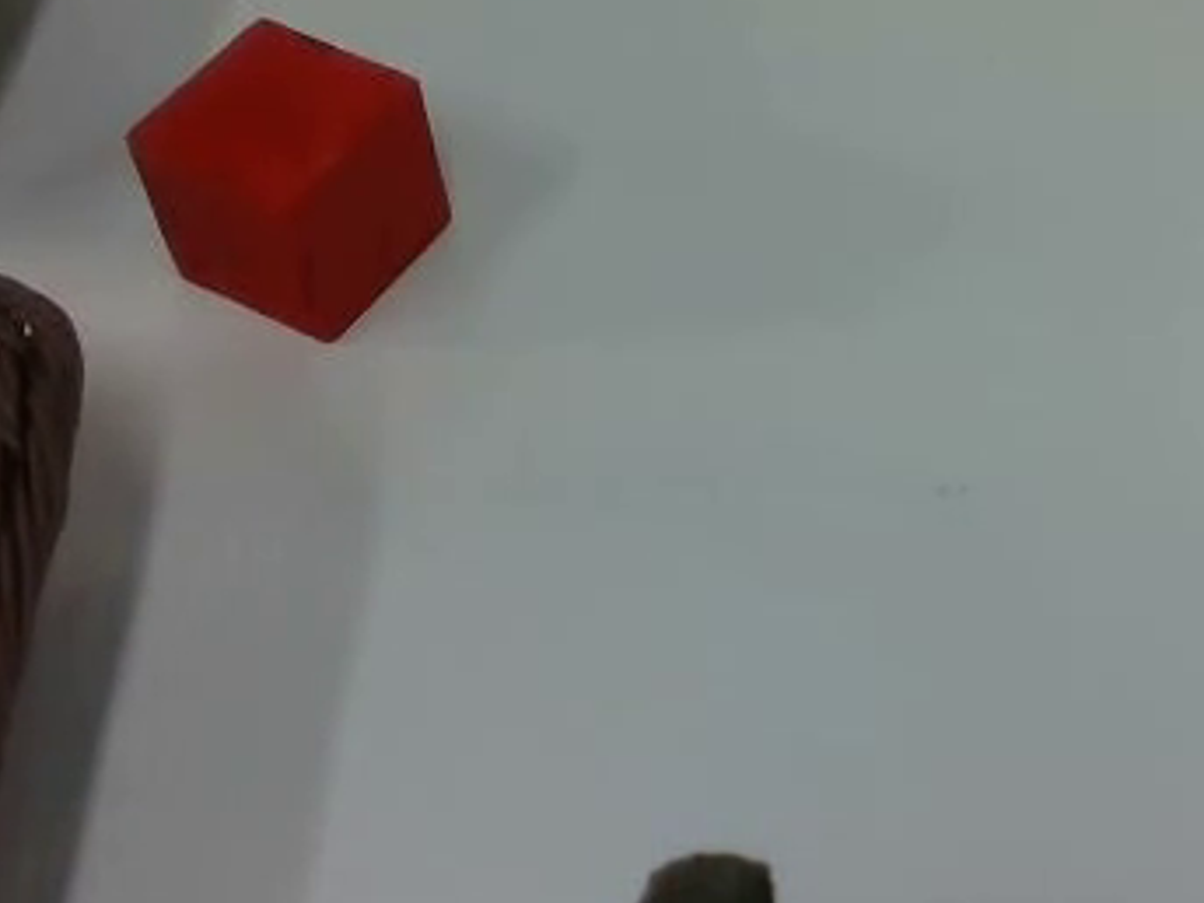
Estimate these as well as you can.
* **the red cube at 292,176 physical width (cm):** 8
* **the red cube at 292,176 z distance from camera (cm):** 50
